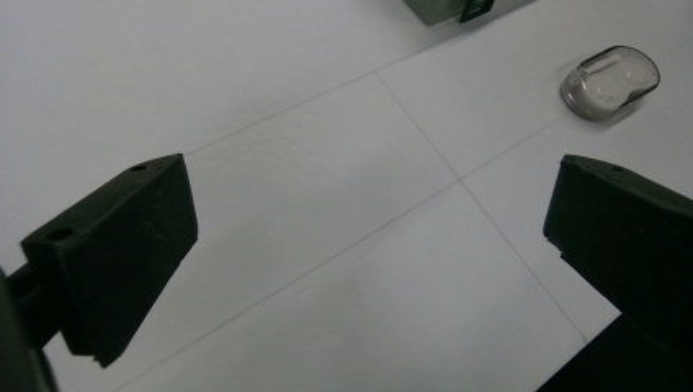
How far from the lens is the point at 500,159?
221 mm

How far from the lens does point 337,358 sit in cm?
16.7

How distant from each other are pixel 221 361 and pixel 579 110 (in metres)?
0.26

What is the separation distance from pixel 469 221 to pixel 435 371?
82mm

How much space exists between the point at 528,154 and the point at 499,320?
0.350 feet

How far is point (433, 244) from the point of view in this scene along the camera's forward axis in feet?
0.64

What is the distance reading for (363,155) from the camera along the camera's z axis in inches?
8.33

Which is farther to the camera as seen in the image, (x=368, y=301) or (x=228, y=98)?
(x=228, y=98)

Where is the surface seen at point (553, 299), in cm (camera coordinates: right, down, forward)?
(11.1, 5.6, 19.0)

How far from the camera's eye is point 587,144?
0.23m

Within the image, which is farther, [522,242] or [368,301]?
[522,242]

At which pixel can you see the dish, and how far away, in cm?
(610, 80), 23.2 cm

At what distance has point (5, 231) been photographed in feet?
0.57

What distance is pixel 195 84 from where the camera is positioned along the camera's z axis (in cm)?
21.9

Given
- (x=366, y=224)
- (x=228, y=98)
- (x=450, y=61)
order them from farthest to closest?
(x=450, y=61)
(x=228, y=98)
(x=366, y=224)

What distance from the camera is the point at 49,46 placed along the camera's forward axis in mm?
218

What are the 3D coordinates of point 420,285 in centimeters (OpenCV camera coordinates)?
(3.9, 4.6, 18.5)

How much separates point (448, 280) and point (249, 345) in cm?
10.5
